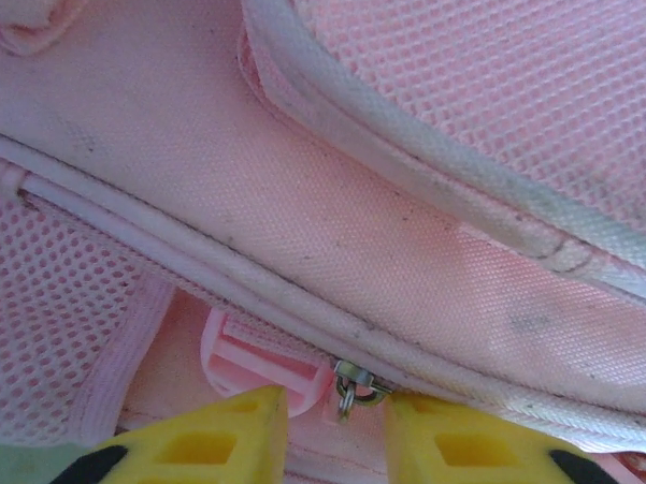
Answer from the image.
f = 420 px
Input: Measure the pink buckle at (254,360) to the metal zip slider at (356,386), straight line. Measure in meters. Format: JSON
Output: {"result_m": 0.021}
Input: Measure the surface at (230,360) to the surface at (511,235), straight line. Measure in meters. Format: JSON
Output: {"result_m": 0.059}
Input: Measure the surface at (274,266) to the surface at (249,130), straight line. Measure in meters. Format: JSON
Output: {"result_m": 0.023}
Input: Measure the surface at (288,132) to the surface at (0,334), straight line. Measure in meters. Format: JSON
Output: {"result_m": 0.071}
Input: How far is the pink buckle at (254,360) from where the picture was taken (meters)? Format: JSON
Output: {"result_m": 0.085}
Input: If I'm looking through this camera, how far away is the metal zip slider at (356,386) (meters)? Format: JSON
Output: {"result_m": 0.080}
